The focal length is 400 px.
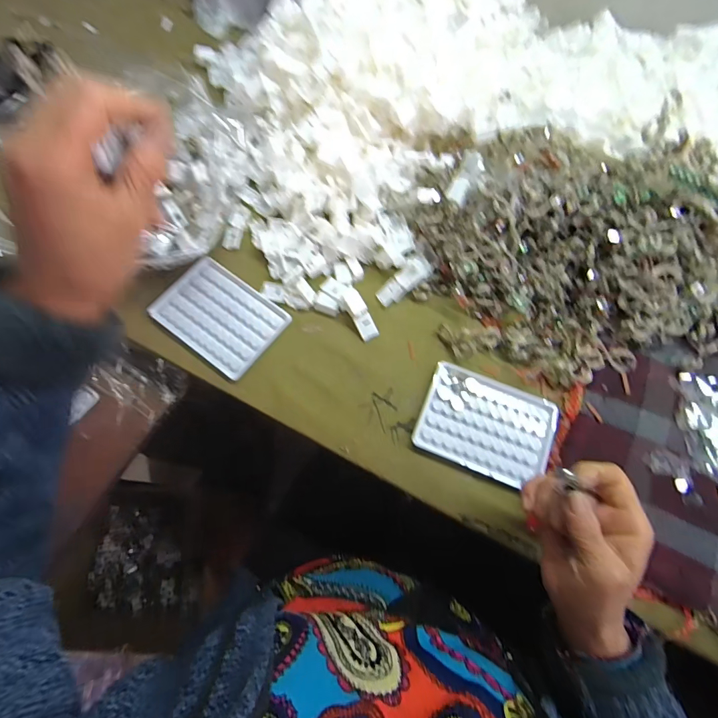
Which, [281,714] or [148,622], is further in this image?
[148,622]

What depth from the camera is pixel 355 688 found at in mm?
272

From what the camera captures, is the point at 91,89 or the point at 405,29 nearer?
the point at 91,89

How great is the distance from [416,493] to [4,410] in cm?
32.5

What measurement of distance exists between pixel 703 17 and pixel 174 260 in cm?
70.5

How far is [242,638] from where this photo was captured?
28.6cm

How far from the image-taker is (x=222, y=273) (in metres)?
0.459

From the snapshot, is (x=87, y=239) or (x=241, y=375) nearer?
(x=87, y=239)

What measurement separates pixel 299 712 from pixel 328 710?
0.062 ft

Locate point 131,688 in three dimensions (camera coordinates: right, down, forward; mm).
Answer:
(-135, 195, 235)

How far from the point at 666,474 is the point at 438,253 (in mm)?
323

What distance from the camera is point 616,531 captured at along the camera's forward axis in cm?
28.1

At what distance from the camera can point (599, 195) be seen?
419 mm

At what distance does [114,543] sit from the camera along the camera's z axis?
0.951m

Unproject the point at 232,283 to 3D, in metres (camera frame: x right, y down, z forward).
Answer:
(-0.146, -0.087, 0.455)

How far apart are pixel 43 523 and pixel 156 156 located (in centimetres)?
27.3

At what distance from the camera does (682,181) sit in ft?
1.227

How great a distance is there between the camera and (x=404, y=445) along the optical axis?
0.406 m

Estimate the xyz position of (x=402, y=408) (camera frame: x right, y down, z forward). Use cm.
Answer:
(4.6, 5.2, 41.9)

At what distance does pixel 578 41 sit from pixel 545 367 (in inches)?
17.35

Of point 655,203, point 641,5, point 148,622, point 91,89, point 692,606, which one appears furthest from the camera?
point 148,622

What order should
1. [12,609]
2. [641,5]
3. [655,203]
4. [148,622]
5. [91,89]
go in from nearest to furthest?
[91,89], [12,609], [655,203], [641,5], [148,622]

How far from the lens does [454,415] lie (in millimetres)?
408
